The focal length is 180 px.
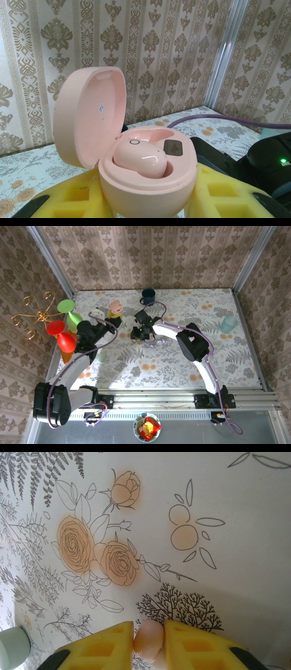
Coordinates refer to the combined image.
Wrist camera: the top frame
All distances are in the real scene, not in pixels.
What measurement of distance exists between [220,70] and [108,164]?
89.8 centimetres

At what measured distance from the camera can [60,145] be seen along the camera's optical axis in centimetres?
5.5

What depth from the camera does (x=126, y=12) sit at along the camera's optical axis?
493 millimetres

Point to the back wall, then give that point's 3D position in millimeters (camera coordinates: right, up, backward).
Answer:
(181, 54), at (137, 214, -692)

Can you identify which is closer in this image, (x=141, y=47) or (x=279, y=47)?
(x=141, y=47)

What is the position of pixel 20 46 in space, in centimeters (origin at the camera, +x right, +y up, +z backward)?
(-27.8, 13.8, -38.5)

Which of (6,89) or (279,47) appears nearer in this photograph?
(6,89)

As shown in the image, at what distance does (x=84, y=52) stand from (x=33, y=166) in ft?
1.03

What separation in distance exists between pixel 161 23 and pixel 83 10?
256mm

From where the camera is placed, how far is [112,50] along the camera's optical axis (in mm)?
514

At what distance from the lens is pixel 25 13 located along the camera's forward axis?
0.37 m

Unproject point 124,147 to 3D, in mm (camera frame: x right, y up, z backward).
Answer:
(-9, -15, -67)

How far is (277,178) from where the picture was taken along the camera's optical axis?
0.17m

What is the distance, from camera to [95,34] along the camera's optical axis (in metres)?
0.47

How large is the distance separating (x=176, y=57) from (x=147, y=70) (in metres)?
0.14

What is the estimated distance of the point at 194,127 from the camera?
2.301 feet

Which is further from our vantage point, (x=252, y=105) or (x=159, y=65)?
(x=252, y=105)

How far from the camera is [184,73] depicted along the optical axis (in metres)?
0.75
